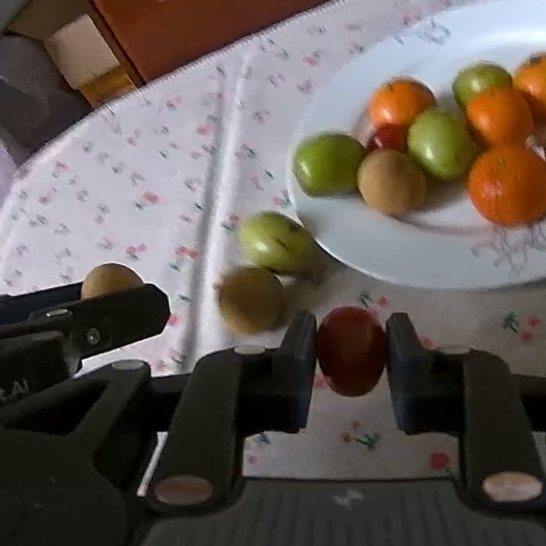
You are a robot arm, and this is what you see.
Which side, left or right, should the arm veer to avoid clipping the white plate at (444, 246)?
Answer: left
To set a sponge in the opposite half of the image from the part of the white plate at (444, 246), should the robot put it in the left or right half?
Answer: left
